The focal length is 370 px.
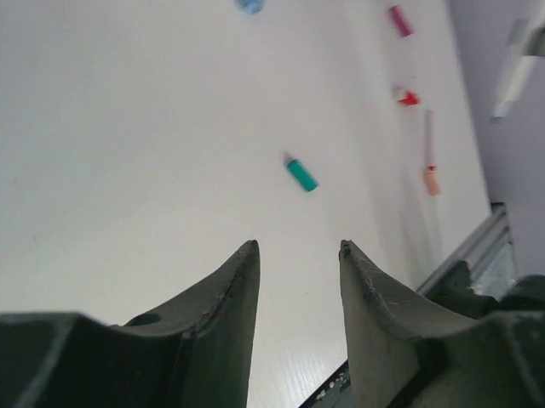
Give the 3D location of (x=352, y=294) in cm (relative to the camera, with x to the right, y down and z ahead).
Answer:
(2.3, 2.5, 10.1)

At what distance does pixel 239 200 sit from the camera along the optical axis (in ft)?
0.925

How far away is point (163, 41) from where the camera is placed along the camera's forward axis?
25.4 centimetres

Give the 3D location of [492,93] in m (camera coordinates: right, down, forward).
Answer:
(0.375, -0.189, 0.590)

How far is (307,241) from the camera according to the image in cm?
32.3

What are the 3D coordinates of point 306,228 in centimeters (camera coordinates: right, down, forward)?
(3.1, 2.1, 32.3)

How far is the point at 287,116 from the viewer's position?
1.048 ft

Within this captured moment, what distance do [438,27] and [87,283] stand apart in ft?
1.853

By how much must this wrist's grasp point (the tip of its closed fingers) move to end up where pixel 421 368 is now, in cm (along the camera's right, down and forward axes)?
(1.0, 0.5, -9.9)

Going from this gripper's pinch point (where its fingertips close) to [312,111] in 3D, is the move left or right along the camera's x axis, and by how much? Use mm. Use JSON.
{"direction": "right", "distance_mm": 26}

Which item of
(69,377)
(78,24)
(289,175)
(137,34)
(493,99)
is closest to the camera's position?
(69,377)

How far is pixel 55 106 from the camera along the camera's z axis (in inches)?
8.34

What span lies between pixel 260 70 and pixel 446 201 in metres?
0.339

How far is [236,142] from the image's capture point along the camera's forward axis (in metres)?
0.284

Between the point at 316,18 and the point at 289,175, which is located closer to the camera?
the point at 289,175

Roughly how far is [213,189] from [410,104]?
30.4 cm

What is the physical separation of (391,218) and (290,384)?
0.210m

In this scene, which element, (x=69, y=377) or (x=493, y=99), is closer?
(x=69, y=377)

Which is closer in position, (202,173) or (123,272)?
(123,272)

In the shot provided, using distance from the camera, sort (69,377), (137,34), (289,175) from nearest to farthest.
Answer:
(69,377) < (137,34) < (289,175)

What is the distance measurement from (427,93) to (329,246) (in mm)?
289

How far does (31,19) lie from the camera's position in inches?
8.20

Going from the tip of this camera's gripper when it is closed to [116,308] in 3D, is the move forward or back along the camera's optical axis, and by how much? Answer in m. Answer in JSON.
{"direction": "forward", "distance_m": 0.073}

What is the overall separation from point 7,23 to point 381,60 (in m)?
0.354

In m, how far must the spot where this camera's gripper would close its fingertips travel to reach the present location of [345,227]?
0.216

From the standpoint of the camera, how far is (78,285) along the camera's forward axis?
0.693ft

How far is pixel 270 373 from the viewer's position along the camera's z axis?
28.6cm
